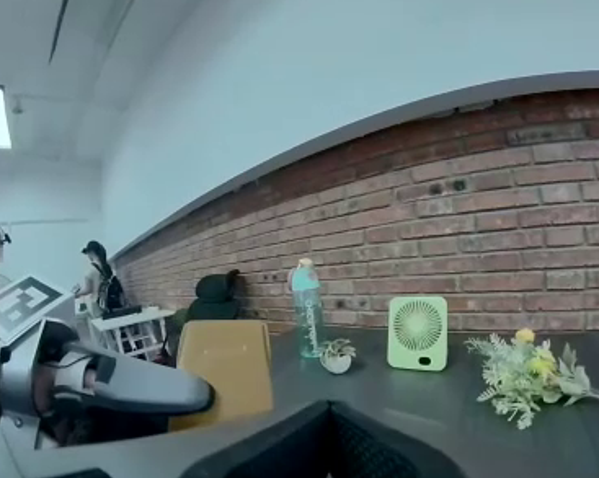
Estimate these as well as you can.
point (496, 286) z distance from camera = 559mm
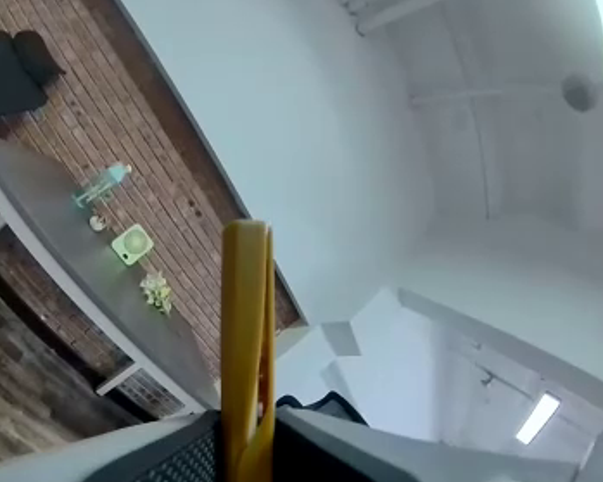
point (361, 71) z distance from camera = 1747mm
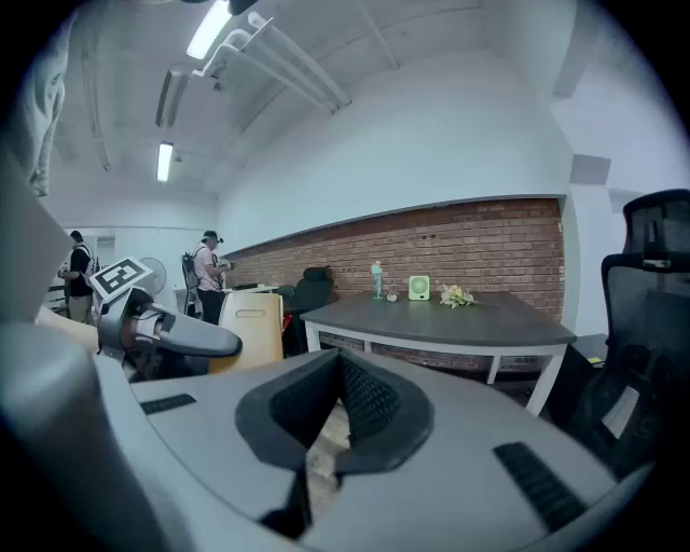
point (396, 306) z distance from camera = 924mm
